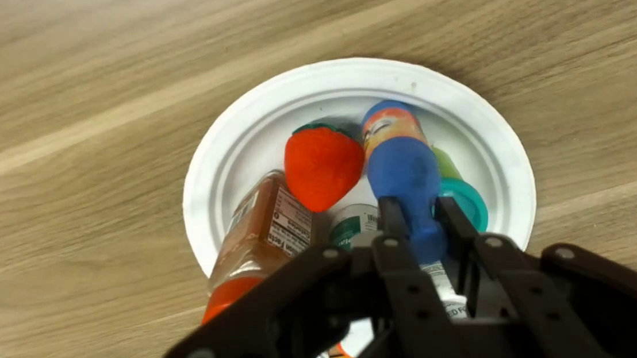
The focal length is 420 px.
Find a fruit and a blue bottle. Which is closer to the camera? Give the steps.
Fruit: pixel (323, 167), depth ≈ 22.0 cm
Blue bottle: pixel (405, 171), depth ≈ 17.5 cm
Compare the depths: 17.5 < 22.0
Closer: blue bottle
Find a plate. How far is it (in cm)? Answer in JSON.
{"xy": [352, 75], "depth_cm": 21.9}
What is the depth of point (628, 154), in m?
0.26
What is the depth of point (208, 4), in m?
0.22
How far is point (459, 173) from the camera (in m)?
0.26
